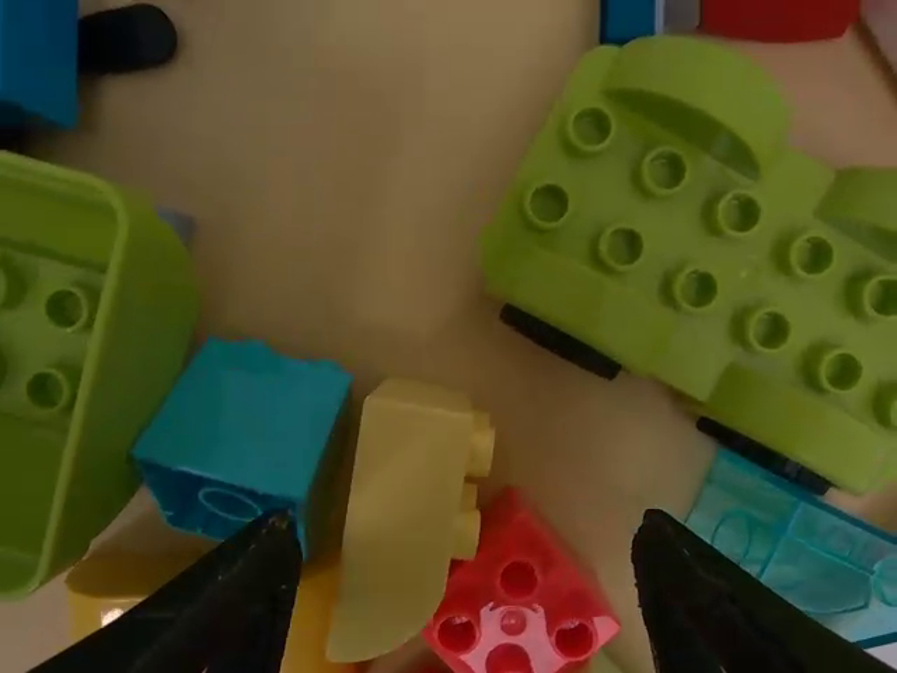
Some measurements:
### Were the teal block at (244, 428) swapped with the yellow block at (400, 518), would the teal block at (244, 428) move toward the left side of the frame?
no

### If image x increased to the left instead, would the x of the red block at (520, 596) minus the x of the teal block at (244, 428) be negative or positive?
negative

